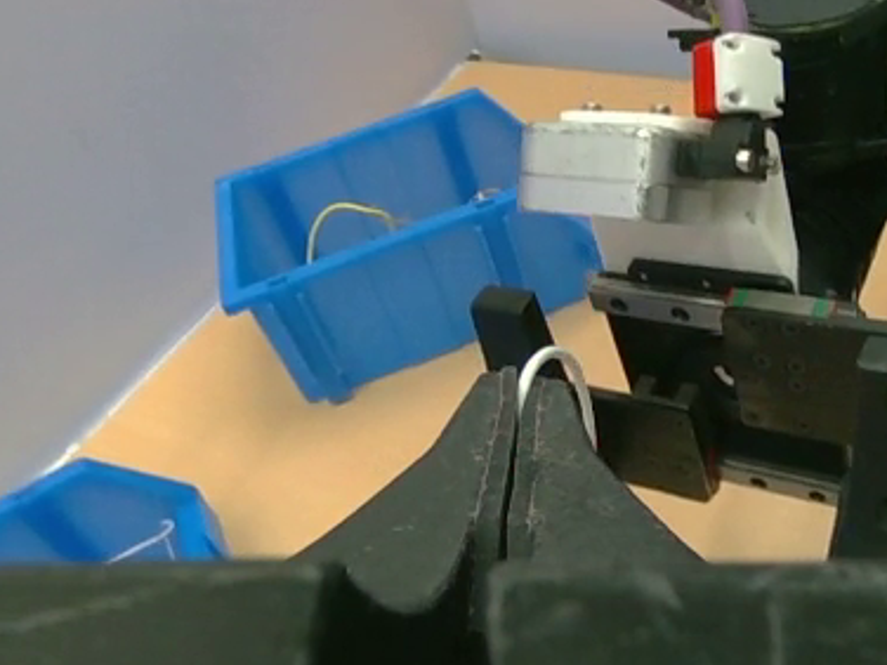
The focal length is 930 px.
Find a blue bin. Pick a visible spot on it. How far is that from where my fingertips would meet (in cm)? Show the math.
Where the fingertips would meet: at (524, 392), depth ≈ 14.9 cm
Blue bin: at (383, 295), depth ≈ 59.2 cm
Forward = object depth − fingertip depth = 59.2 − 14.9 = 44.3 cm
Right of the fingertips ≈ -10.8 cm
Down from the fingertips ≈ -1.3 cm
Straight-line distance = √(forward² + right² + down²) = √(44.3² + (-10.8)² + (-1.3)²) = 45.6 cm
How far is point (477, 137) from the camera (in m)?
0.703
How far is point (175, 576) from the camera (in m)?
0.034
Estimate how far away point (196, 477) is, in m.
0.608
